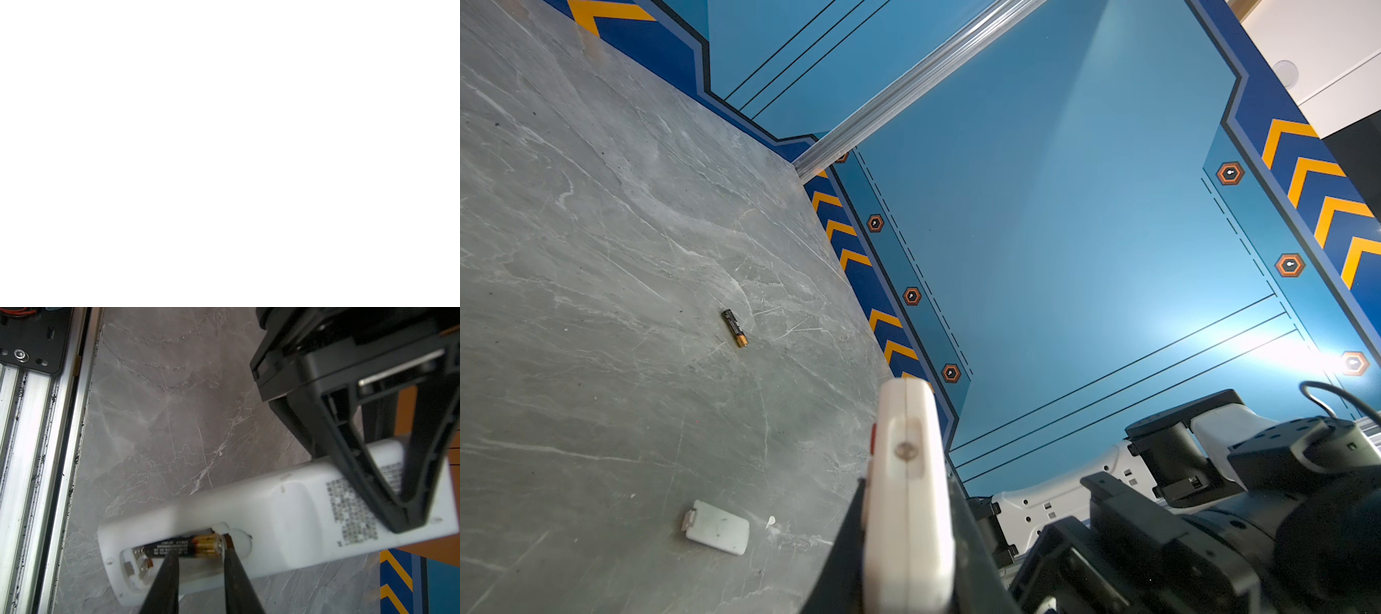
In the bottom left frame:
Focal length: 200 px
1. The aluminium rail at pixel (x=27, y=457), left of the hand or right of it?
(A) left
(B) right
A
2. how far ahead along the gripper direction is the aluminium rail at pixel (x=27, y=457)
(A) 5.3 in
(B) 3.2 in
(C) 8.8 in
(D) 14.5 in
A
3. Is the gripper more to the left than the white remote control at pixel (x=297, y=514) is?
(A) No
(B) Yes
B
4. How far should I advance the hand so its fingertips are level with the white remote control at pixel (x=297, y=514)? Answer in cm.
1.2 cm
